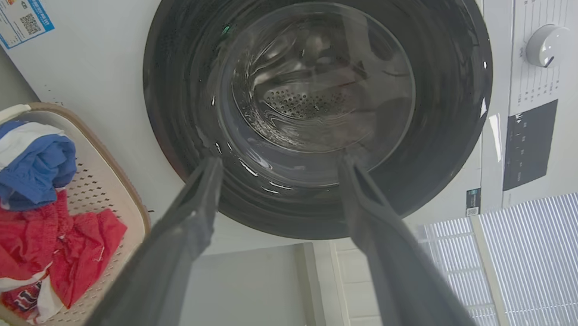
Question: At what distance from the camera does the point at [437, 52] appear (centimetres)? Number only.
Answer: 37.0

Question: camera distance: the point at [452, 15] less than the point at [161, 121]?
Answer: yep

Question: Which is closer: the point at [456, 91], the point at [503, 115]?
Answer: point at [456, 91]

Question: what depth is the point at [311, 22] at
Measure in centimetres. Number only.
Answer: 40.8

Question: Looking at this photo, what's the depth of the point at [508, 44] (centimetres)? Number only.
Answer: 38.7

